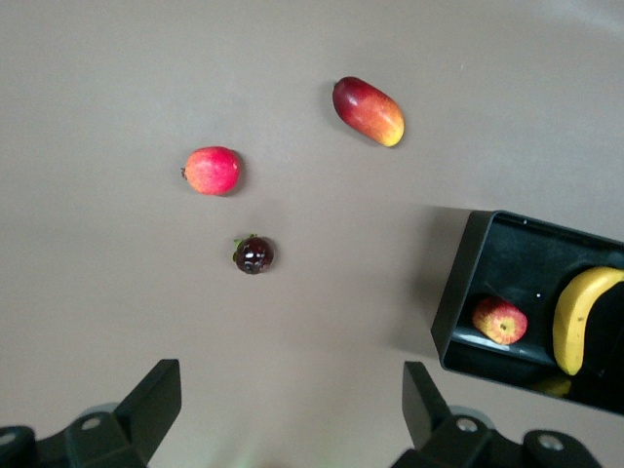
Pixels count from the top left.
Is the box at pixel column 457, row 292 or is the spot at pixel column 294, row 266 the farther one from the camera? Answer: I think the spot at pixel column 294, row 266.
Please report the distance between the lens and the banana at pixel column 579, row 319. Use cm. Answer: The depth is 58.6cm.
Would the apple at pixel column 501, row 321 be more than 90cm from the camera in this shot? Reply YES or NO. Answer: NO.
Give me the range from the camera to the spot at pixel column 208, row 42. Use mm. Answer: That's 575mm.
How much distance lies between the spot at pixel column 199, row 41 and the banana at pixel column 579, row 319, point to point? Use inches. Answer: They're about 28.8in apart.
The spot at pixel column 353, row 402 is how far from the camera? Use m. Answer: Maybe 0.674m.
